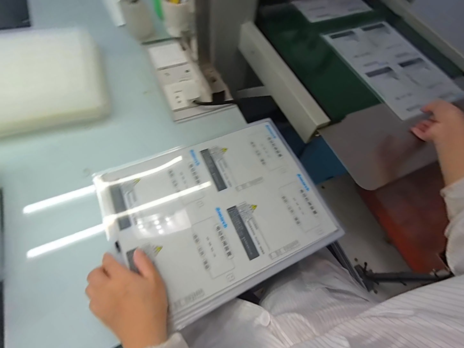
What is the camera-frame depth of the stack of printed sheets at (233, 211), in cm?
40.8
